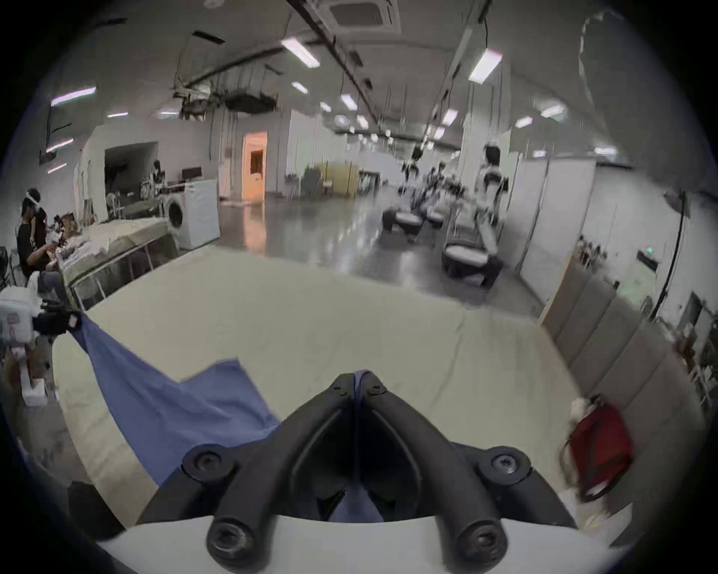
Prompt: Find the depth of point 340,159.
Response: I'd say 666cm.

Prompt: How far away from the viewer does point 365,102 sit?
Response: It's about 550cm away.

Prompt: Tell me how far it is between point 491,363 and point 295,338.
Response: I get 61cm.

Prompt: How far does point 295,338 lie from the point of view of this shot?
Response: Looks like 58cm.

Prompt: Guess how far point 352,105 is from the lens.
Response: The camera is 541cm from point 352,105.

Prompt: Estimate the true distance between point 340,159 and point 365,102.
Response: About 235cm, straight-line.

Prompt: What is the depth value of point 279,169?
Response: Approximately 591cm.

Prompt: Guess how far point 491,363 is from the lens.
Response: Roughly 56cm from the viewpoint.

